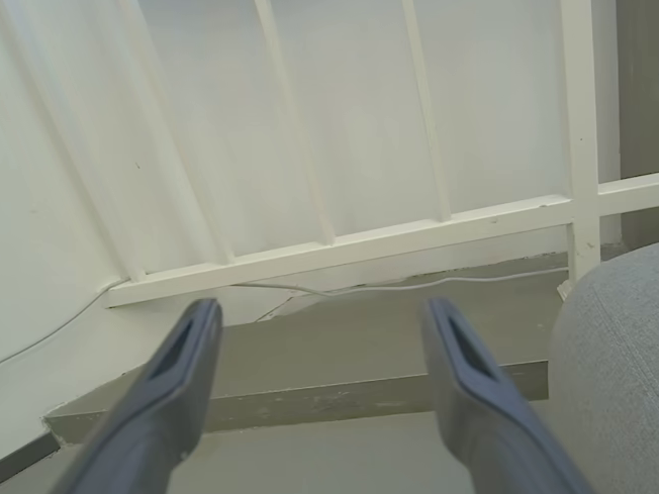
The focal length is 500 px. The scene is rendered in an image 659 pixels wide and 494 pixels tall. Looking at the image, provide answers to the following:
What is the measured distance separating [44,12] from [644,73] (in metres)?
0.98

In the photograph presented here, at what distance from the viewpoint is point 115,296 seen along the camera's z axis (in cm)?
91.0

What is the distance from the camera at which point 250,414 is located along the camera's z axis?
815mm

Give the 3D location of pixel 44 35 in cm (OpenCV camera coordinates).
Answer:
(-46.7, -34.8, 80.2)

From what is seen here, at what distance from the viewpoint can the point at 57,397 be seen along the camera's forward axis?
2.961 ft

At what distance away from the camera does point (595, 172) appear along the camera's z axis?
0.71 meters

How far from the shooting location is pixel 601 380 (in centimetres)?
36.4

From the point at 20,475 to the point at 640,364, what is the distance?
101.5 cm

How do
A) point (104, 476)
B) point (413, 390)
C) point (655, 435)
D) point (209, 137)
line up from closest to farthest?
1. point (104, 476)
2. point (655, 435)
3. point (413, 390)
4. point (209, 137)

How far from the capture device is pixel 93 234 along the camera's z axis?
2.922ft

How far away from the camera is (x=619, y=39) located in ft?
2.79

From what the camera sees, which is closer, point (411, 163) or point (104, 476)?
point (104, 476)

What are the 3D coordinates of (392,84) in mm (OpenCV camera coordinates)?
(115, -292, 919)

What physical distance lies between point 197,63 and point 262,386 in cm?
61.6

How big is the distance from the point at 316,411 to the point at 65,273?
0.52m

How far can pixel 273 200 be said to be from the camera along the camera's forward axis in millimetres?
1049

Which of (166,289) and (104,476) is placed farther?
(166,289)

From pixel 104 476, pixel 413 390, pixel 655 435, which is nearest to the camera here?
pixel 104 476

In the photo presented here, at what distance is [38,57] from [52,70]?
26 mm

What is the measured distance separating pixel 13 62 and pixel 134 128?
8.44 inches

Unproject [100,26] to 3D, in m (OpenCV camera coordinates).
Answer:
(-0.393, -0.379, 0.848)

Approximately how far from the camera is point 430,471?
661 millimetres

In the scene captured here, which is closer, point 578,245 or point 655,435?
point 655,435
